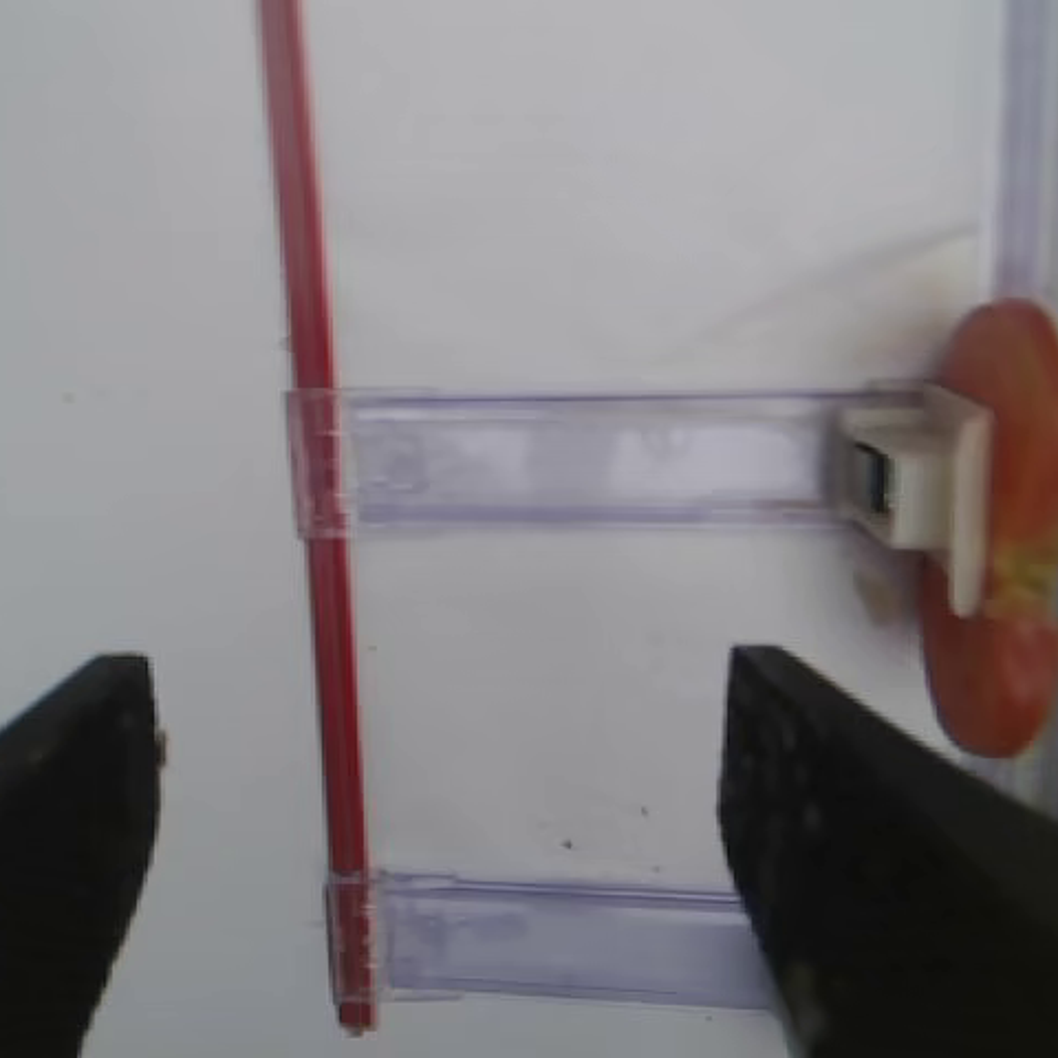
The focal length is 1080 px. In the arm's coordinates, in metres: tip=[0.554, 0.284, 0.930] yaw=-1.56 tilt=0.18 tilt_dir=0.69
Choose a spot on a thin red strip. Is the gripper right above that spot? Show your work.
Thin red strip: at (285, 60)
Where the gripper would land: (501, 446)
Error right in the picture ~ -0.051 m
Error up in the picture ~ 0.093 m
Picture right, in the arm's axes = (cos(yaw), sin(yaw)) = (cos(-1.56), sin(-1.56)) = (0.011, -1.000)
Picture up, in the arm's axes = (-sin(yaw), cos(yaw)) = (1.000, 0.011)
Move = error right * picture right + error up * picture up = -0.051 * (0.011, -1.000) + 0.093 * (1.000, 0.011) = (0.092, 0.052) m
New position = tip + move = (0.554, 0.284) + (0.092, 0.052) = (0.646, 0.336) m
Distance to move = sqrt(0.092**2 + 0.052**2) = 0.106 m
Lined up (within 0.02 m)? 0.106 >= 0.02, so no
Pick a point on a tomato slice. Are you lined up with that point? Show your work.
Tomato slice: at (995, 662)
Where the gripper would land: (501, 446)
Error right in the picture ~ 0.101 m
Error up in the picture ~ -0.032 m
Picture right, in the arm's axes = (cos(yaw), sin(yaw)) = (cos(-1.56), sin(-1.56)) = (0.011, -1.000)
Picture up, in the arm's axes = (-sin(yaw), cos(yaw)) = (1.000, 0.011)
Move = error right * picture right + error up * picture up = 0.101 * (0.011, -1.000) + (-0.032) * (1.000, 0.011) = (-0.031, -0.101) m
New position = tip + move = (0.554, 0.284) + (-0.031, -0.101) = (0.523, 0.183) m
Distance to move = sqrt((-0.031)**2 + (-0.101)**2) = 0.106 m
Lined up (within 0.02 m)? 0.106 >= 0.02, so no
